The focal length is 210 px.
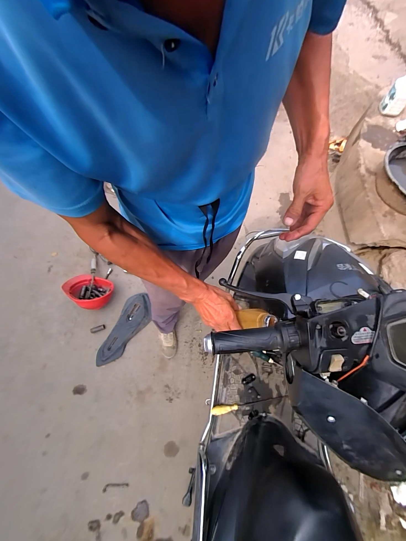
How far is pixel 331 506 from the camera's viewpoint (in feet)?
1.560

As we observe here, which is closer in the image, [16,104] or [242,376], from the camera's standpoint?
[16,104]

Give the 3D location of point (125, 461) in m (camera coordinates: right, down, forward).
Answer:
(-0.373, 0.922, 1.012)

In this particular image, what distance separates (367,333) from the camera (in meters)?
0.296

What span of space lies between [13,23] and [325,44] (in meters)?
0.412

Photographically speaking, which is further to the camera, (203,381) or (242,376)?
(203,381)

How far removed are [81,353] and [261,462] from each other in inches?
40.66

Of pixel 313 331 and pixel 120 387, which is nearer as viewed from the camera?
pixel 313 331

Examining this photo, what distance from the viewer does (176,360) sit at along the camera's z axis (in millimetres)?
1193

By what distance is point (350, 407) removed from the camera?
30.8 cm

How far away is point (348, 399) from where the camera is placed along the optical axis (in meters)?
0.304

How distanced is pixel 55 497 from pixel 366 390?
52.97 inches

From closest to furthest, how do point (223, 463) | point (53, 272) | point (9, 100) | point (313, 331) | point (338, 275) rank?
point (9, 100)
point (313, 331)
point (338, 275)
point (223, 463)
point (53, 272)

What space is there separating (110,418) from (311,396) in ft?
3.580

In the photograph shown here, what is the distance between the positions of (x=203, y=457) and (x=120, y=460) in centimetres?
57.4

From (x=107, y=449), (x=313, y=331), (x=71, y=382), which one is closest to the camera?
(x=313, y=331)

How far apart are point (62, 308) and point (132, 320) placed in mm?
440

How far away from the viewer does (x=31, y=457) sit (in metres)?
1.036

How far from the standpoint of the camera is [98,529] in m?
0.911

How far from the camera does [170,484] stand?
97.6cm

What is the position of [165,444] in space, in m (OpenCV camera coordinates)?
(-0.189, 0.872, 1.054)

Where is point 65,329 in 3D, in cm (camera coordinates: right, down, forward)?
(-79.6, 34.1, 122.0)

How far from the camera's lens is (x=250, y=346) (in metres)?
0.323
